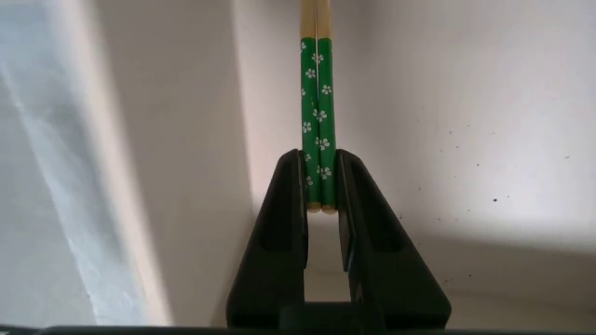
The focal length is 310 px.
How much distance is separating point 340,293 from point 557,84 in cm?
22.6

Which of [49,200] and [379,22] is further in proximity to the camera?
[49,200]

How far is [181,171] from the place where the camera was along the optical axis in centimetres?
18.3

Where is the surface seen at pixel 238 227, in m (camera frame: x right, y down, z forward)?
(-0.051, 0.053, 0.267)

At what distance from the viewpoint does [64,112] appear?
79.4cm

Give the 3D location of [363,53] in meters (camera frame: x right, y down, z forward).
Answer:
(0.047, -0.079, 0.211)

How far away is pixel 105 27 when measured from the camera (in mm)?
125

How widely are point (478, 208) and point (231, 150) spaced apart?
20.5 cm

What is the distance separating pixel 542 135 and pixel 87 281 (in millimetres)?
1355

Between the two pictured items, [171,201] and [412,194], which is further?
[412,194]

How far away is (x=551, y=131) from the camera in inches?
8.21

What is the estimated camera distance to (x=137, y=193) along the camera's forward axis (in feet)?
0.48

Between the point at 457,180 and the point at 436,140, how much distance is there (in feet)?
0.13

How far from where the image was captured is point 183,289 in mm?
191

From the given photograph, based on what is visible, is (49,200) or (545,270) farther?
(49,200)

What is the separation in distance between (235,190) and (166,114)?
0.10 m

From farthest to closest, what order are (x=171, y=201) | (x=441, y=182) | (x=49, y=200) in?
(x=49, y=200) > (x=441, y=182) > (x=171, y=201)

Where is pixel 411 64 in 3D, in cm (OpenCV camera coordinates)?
(7.8, -7.0, 20.8)

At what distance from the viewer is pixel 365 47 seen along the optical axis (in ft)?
0.69

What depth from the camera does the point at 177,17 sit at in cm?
17.0

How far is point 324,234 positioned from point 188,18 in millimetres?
200

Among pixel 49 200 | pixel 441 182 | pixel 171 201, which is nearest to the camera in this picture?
pixel 171 201

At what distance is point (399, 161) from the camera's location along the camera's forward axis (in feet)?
0.81
